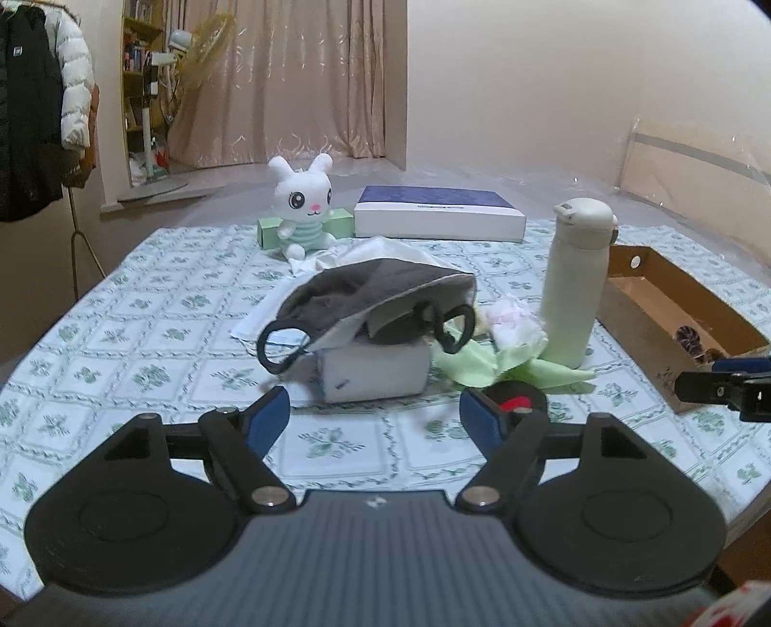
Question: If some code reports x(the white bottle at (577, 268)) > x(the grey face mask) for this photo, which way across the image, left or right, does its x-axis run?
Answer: Right.

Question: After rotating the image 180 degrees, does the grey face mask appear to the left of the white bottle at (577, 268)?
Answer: No.

